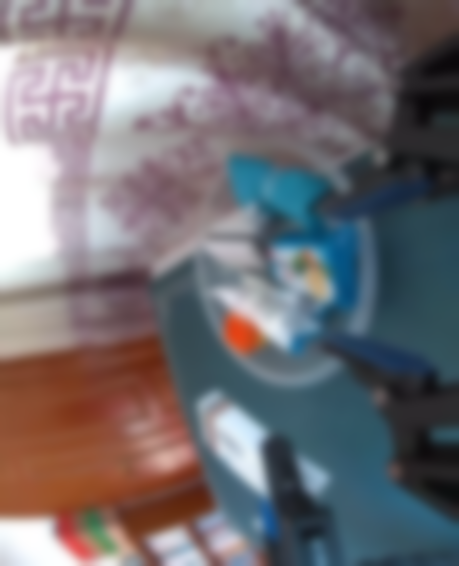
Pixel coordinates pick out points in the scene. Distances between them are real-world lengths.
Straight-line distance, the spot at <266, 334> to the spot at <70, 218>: 273 millimetres.
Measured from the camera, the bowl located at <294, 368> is 226 millimetres away.
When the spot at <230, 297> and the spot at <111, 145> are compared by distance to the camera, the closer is the spot at <111, 145>.
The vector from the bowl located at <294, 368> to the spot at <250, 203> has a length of 153 millimetres.
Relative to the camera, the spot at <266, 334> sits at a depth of 220 millimetres.
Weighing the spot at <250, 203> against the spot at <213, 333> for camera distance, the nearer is the spot at <250, 203>.
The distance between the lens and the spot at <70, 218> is 283 millimetres.
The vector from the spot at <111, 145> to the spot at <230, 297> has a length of 172 millimetres.
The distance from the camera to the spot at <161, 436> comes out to 994 millimetres.
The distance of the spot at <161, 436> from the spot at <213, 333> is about 893 millimetres.
